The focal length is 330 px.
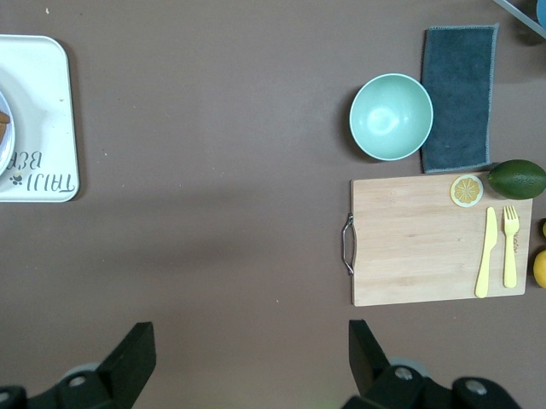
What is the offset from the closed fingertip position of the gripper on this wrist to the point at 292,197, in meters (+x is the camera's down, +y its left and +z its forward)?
(-0.075, -0.041, 0.416)

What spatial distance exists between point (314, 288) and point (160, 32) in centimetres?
50.9

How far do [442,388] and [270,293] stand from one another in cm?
51.9

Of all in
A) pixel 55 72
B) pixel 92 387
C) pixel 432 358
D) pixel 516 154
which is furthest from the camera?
pixel 432 358

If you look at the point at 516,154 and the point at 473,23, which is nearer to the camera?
the point at 473,23

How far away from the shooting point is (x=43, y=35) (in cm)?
52.3

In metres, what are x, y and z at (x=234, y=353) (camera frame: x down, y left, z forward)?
(0.281, 0.078, 0.627)

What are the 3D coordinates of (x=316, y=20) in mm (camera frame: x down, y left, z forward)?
(-302, -68, 532)

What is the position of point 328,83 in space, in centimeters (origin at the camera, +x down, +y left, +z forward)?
(-20.5, -9.0, 54.9)

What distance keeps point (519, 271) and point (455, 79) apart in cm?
37.1

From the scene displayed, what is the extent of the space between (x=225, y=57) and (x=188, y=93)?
0.085 meters

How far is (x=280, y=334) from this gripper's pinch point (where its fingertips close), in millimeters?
496

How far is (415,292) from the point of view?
0.607m

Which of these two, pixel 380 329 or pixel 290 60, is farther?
pixel 380 329

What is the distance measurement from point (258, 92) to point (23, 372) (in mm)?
679

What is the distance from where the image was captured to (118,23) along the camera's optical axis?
52.3cm

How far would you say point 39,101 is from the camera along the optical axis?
539 millimetres

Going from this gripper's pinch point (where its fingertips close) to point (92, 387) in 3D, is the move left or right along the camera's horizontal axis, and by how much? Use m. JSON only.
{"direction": "left", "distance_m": 0.045}

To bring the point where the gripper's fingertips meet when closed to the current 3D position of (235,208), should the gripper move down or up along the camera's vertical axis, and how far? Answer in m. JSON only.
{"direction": "up", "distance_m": 0.055}

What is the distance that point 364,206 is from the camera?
1.892 feet

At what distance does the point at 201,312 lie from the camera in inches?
24.04

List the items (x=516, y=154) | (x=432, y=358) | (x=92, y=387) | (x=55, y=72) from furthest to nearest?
(x=432, y=358), (x=516, y=154), (x=55, y=72), (x=92, y=387)

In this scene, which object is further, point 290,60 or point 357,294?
point 357,294

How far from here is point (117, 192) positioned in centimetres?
56.9

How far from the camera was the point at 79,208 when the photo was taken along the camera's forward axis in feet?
1.873

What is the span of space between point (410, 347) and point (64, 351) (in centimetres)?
66.0

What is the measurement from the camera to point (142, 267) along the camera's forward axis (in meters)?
0.593
